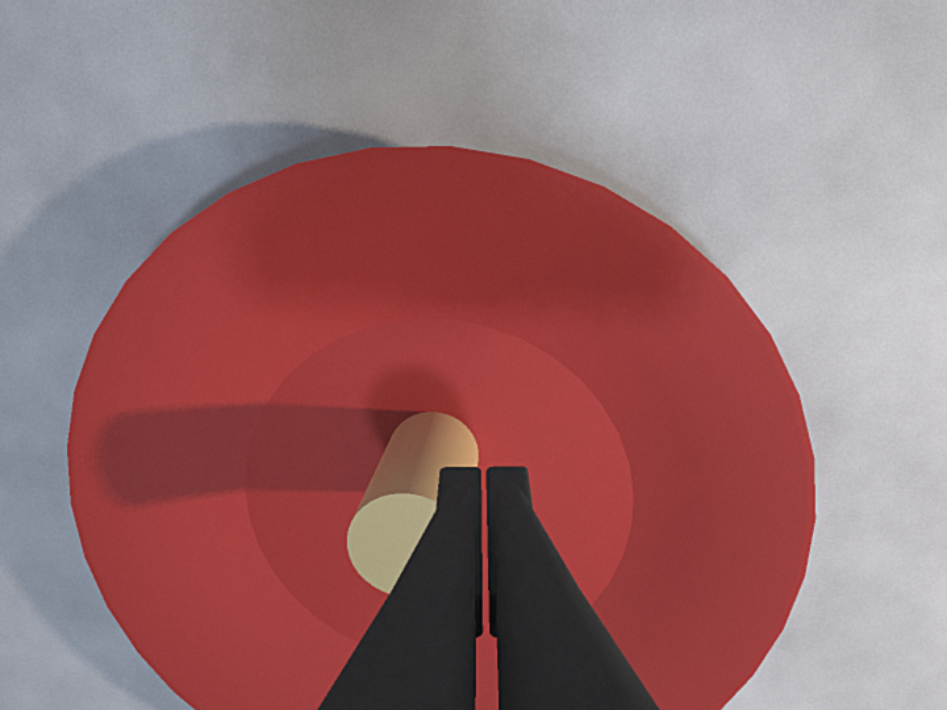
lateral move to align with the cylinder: 0.021 m left
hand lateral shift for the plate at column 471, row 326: 0.004 m left
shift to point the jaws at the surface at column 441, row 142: 0.013 m left and 0.062 m up
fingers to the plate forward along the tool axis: 0.081 m
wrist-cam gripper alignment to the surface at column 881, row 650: 0.163 m right and 0.127 m down
